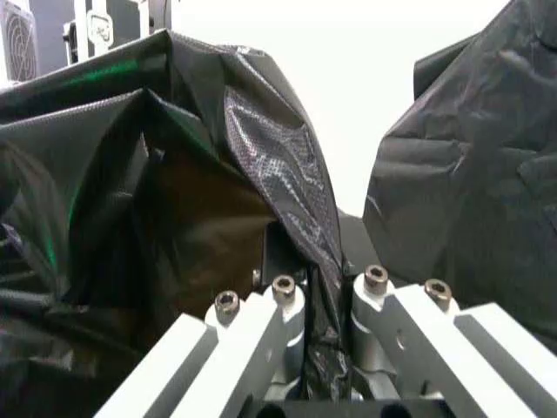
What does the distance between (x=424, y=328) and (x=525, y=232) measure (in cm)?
26.4

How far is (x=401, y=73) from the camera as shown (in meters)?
0.330

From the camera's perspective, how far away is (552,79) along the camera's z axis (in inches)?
9.33

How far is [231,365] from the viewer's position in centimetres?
6.5

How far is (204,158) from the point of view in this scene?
0.427 ft

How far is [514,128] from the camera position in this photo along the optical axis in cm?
25.1

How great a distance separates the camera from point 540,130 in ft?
0.791

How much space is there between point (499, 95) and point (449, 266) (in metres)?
0.130

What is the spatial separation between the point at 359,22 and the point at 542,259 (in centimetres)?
27.8

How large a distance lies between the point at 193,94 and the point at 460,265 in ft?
0.938

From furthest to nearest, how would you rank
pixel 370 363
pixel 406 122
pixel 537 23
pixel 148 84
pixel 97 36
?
pixel 97 36
pixel 406 122
pixel 537 23
pixel 148 84
pixel 370 363

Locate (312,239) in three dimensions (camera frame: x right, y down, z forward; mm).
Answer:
(13, 8, 102)

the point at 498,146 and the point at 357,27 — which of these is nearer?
the point at 498,146

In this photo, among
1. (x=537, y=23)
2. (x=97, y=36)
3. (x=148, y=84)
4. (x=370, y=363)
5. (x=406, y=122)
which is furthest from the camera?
(x=97, y=36)

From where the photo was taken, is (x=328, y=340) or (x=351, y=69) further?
(x=351, y=69)

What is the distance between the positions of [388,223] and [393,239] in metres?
0.015

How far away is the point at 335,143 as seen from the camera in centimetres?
39.9

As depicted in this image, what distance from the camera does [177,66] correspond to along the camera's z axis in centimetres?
12.2

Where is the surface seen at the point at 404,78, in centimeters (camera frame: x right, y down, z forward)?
(15.2, -11.5, 32.9)

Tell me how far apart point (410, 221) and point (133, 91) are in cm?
28.9

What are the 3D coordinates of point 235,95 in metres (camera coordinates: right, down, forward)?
(-0.016, -0.035, 0.114)

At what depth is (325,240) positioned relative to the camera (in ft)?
0.337

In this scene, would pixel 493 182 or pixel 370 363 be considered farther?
pixel 493 182
